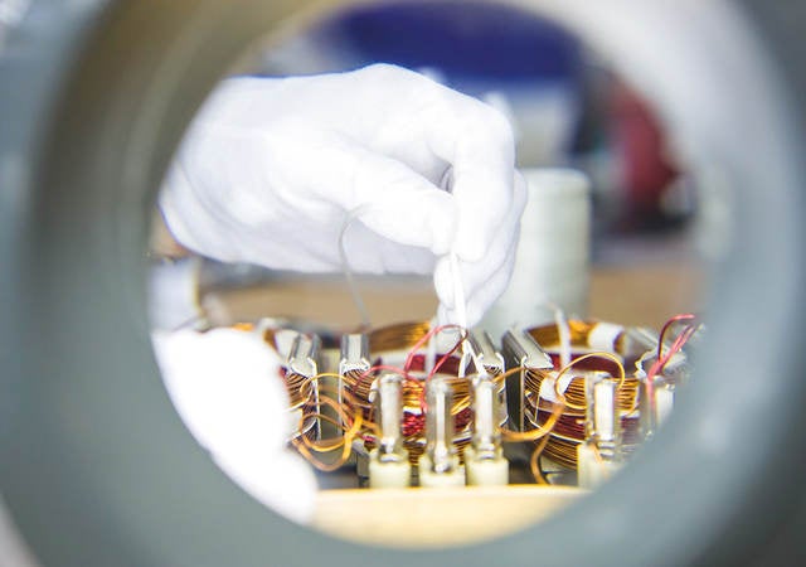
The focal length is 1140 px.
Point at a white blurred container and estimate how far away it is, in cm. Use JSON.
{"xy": [548, 253], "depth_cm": 45.0}
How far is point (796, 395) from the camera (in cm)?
26.4
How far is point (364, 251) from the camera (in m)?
0.412
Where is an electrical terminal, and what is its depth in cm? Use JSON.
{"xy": [389, 437], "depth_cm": 34.4}
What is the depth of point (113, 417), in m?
0.274
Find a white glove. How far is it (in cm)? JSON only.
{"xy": [351, 168], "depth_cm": 37.3}
